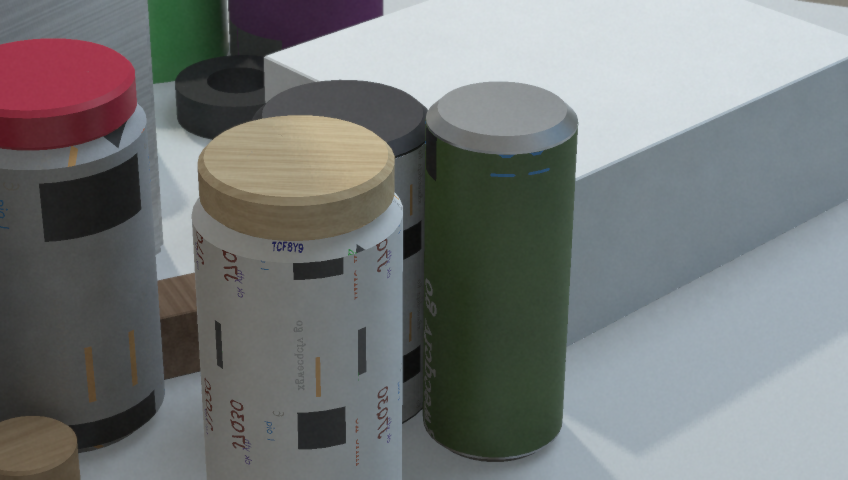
How far off is the can at pixel (497, 268) from whoever took this picture, in inches? Answer in JSON. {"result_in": 26.0}
What's the camera depth reading for the surface at (837, 61), in inches? Answer in JSON. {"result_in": 33.1}
Are the camera and the surface at (183, 325) separated by more than 10 inches? Answer in JSON. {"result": true}
Camera-to-jar at pixel (299, 302) range, in inches? Answer in JSON. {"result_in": 22.9}
